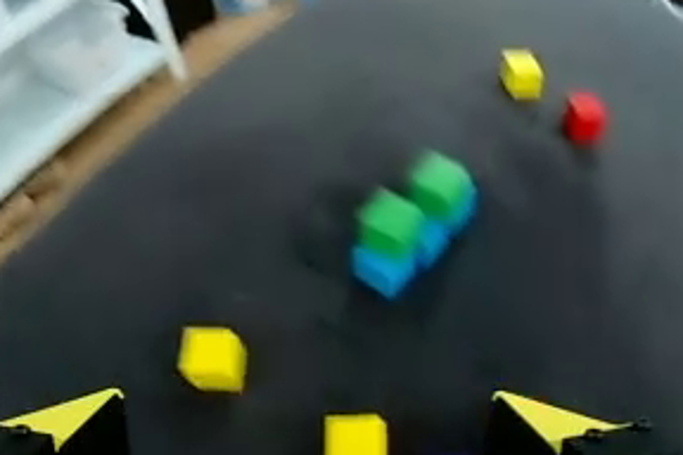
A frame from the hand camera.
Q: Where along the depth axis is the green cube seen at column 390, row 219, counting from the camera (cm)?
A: 31.6
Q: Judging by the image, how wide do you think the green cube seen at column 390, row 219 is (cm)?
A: 4.1
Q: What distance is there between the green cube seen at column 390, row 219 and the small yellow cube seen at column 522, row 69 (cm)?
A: 25.0
